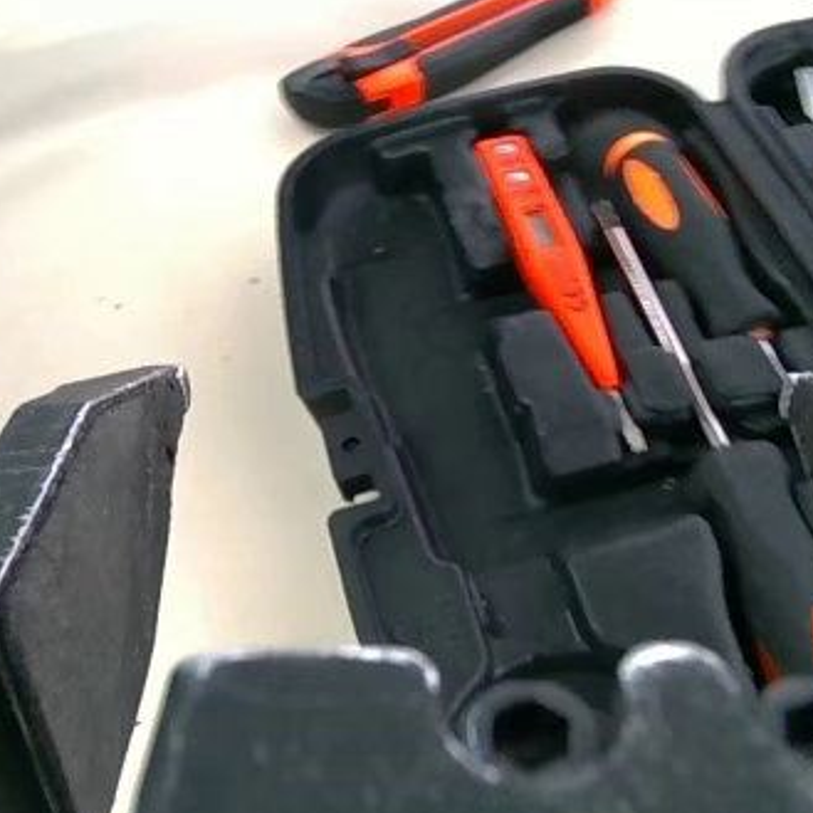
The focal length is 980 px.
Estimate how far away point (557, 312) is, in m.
0.27
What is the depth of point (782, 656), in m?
0.20
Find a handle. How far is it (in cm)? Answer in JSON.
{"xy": [668, 203], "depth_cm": 28.5}
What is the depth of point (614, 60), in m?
0.38
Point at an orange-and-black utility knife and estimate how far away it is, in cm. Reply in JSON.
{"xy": [411, 65], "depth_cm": 35.9}
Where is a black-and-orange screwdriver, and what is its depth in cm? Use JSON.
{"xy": [552, 263], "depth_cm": 27.6}
